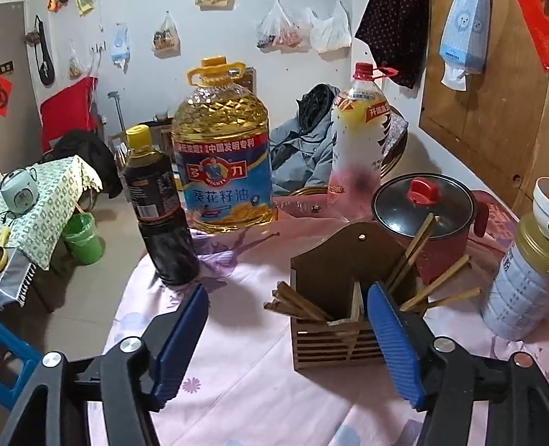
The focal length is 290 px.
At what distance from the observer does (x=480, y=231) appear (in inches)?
17.00

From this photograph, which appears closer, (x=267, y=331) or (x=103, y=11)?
(x=267, y=331)

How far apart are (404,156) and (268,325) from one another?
1.222m

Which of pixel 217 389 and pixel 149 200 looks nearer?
pixel 217 389

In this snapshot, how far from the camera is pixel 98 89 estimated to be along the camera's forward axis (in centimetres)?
213.0

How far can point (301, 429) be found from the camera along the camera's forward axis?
0.286m

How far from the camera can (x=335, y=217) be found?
1.861 feet

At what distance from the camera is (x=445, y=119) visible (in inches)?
35.73

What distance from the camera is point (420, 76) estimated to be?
1026mm

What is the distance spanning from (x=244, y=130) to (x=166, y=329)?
1.255 feet

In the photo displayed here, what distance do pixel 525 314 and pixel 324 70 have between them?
2.351m

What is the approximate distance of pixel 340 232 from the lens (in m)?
0.286

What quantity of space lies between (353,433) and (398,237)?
271 mm

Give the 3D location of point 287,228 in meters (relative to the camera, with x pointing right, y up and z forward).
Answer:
(0.024, -0.011, 0.548)

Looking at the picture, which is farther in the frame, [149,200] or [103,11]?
[103,11]

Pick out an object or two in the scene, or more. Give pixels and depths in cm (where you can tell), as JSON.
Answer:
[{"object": "brown wooden utensil holder", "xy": [336, 308]}, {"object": "tin can", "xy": [525, 284], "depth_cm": 28.5}, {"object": "large oil jug", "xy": [224, 156], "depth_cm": 43.8}, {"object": "red lidded pot", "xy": [426, 217]}, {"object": "pink tablecloth", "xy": [250, 426], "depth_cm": 29.1}, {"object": "drink bottle", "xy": [359, 146], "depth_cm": 46.0}]

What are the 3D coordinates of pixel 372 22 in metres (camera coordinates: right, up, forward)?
(0.396, 0.829, 0.949)

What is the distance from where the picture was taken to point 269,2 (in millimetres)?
1811
